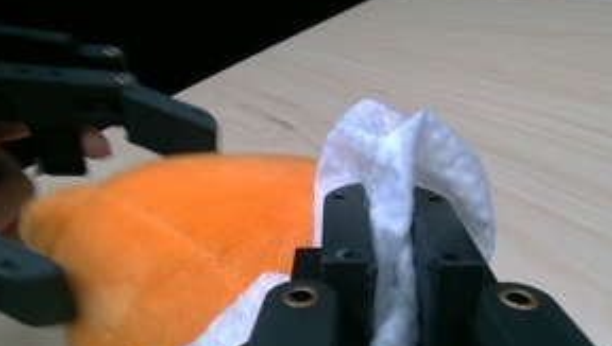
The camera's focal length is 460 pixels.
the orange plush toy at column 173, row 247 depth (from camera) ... 12 cm
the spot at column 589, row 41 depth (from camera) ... 37 cm
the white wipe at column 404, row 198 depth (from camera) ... 9 cm
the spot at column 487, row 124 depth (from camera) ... 31 cm
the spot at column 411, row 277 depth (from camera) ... 9 cm
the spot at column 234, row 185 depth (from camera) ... 13 cm
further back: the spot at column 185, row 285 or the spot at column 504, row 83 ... the spot at column 504, row 83
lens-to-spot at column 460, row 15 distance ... 50 cm
